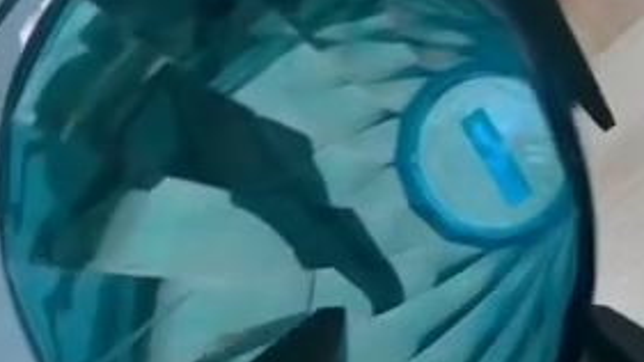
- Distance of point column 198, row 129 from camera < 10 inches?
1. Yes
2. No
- 1.
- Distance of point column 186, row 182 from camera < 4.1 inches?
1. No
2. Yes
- 1.
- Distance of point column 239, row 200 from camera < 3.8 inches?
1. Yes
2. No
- 2.
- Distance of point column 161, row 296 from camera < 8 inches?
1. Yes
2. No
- 1.
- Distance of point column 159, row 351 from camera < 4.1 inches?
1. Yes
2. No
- 2.
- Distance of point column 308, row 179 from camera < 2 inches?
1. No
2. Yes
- 1.
